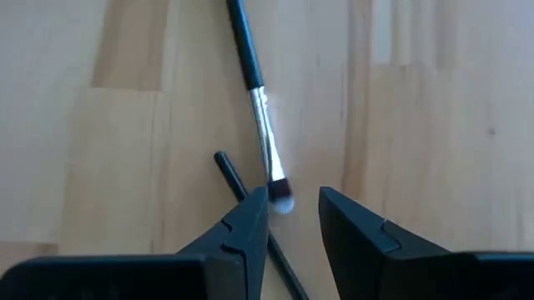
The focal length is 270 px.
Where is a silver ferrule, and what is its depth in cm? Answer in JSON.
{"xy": [259, 97], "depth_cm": 11.9}
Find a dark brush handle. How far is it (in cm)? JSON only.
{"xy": [247, 57], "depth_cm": 11.9}
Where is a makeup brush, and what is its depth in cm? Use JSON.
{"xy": [280, 194], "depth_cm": 11.7}
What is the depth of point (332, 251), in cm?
8.9
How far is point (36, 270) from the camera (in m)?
0.03
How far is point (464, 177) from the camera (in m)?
0.12
